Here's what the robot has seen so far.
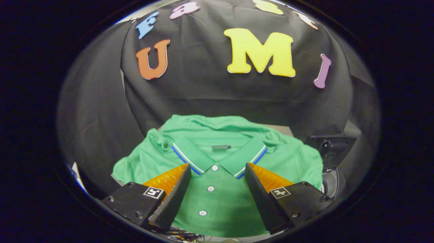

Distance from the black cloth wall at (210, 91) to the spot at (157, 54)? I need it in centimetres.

46.9 centimeters

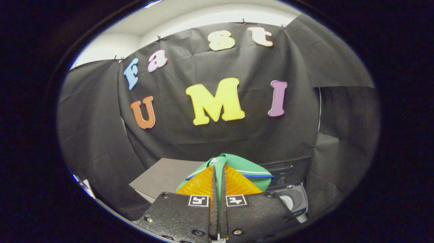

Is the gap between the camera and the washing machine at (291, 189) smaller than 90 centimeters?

Yes

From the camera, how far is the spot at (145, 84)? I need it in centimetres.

75.0 centimeters

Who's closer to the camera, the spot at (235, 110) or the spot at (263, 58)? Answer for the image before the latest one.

The spot at (263, 58)

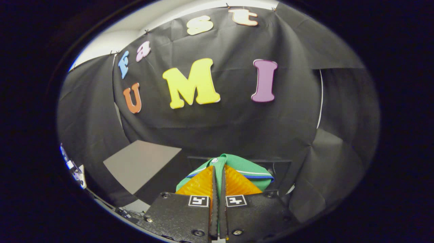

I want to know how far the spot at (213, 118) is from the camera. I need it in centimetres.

72.7 centimeters

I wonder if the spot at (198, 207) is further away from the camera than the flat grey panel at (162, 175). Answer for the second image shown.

No

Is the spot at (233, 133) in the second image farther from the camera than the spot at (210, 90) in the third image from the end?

Yes

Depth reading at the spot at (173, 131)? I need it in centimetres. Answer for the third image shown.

84.1 centimeters

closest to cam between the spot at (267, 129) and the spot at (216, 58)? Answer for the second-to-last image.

The spot at (216, 58)

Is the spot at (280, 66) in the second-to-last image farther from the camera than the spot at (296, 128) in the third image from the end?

No

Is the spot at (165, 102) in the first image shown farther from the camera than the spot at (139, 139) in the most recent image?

No

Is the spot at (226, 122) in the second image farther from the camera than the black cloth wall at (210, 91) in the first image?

Yes

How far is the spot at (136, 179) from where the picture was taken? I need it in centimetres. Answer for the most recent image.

26.5 centimeters

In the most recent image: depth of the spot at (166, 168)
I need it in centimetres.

35.6 centimeters

